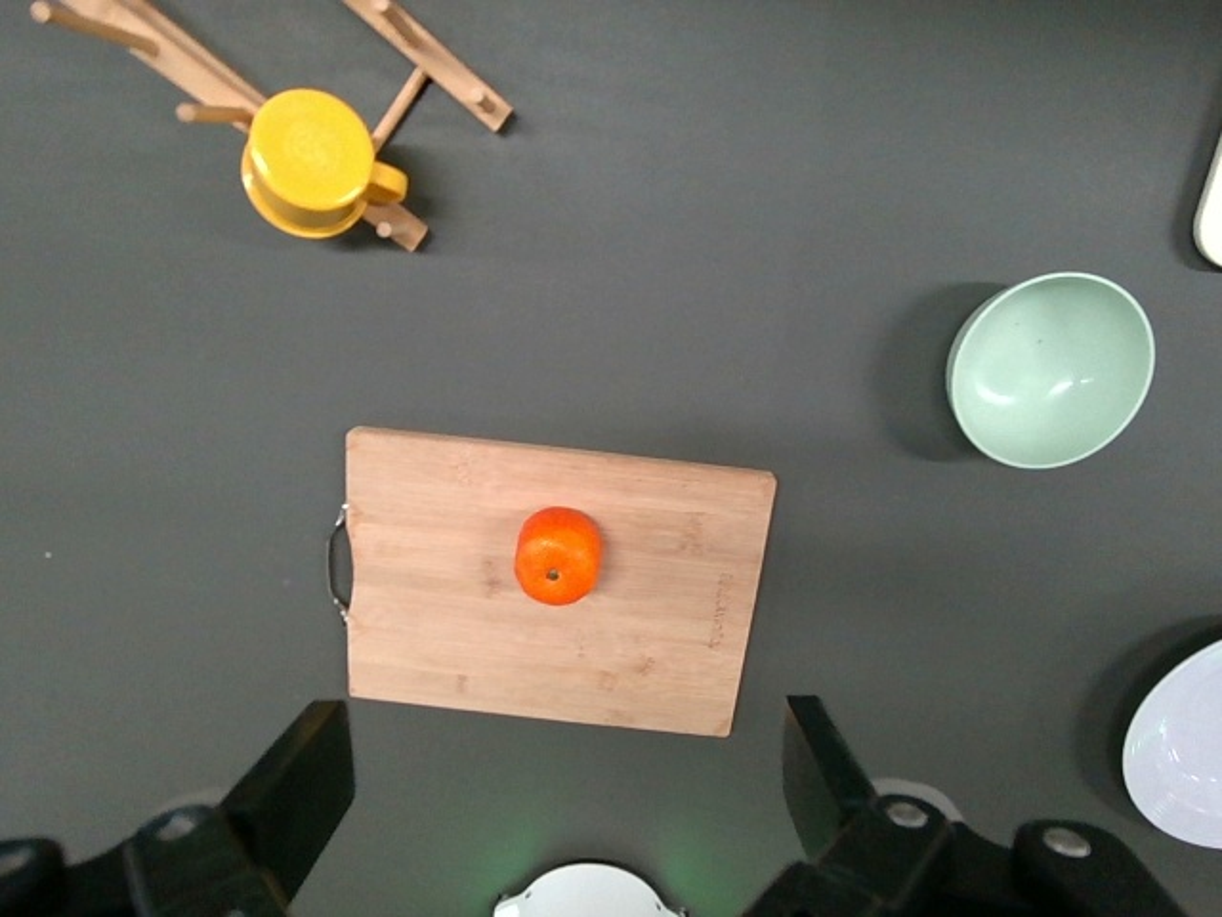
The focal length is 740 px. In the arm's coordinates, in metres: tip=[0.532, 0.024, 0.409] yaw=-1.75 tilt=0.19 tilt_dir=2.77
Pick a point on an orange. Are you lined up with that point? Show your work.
Orange: at (558, 558)
Where the gripper would land: (623, 398)
Offset right in the picture ~ -0.045 m
Offset up in the picture ~ -0.103 m
Picture right, in the arm's axes = (cos(yaw), sin(yaw)) = (cos(-1.75), sin(-1.75)) = (-0.178, -0.984)
Picture up, in the arm's axes = (-sin(yaw), cos(yaw)) = (0.984, -0.178)
Move = offset right * picture right + offset up * picture up = -0.045 * (-0.178, -0.984) + (-0.103) * (0.984, -0.178) = (-0.093, 0.063) m
Target = tip + move = (0.532, 0.024) + (-0.093, 0.063) = (0.439, 0.087) m
Length of the move = sqrt((-0.093)**2 + 0.063**2) = 0.112 m
Lined up (within 0.02 m)? 0.112 >= 0.02, so no
